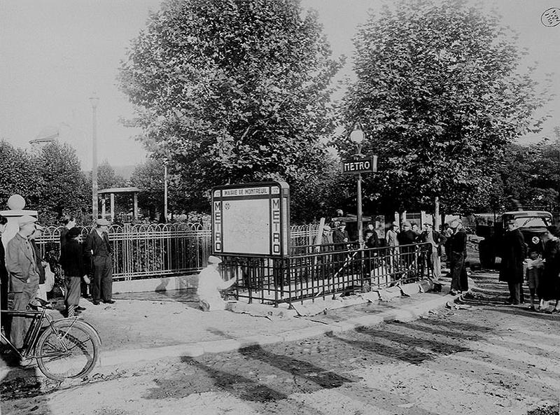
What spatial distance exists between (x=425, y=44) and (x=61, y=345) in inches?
446

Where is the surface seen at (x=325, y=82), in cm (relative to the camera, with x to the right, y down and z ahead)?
(103, -285, 1181)

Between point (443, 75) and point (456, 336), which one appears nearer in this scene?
point (456, 336)

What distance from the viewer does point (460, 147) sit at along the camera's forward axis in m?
14.5

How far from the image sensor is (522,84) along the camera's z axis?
1404cm

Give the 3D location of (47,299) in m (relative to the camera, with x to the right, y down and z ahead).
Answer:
(-4.55, 1.80, 10.12)

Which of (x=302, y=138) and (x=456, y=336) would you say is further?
(x=302, y=138)

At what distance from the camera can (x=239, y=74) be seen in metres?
11.1

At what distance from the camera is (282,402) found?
468 cm

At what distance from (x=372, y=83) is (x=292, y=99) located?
10.0 ft

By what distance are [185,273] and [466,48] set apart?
9.39 m

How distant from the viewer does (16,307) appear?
602 centimetres

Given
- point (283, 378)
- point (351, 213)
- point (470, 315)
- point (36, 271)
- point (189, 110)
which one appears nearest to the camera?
point (283, 378)

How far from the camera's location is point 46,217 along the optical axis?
31.6 ft

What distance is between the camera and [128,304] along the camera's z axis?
988 cm

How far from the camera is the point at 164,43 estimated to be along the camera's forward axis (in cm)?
1092

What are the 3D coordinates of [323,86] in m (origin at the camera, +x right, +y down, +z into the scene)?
(0.99, -2.77, 11.81)

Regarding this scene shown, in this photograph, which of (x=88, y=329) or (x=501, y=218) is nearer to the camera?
(x=88, y=329)

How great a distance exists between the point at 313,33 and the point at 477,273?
29.2ft

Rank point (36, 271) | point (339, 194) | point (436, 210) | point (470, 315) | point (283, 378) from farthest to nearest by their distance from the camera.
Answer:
point (339, 194) → point (436, 210) → point (470, 315) → point (36, 271) → point (283, 378)

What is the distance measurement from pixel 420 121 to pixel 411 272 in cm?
459

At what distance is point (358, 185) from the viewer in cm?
1070

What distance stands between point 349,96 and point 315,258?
5718 mm
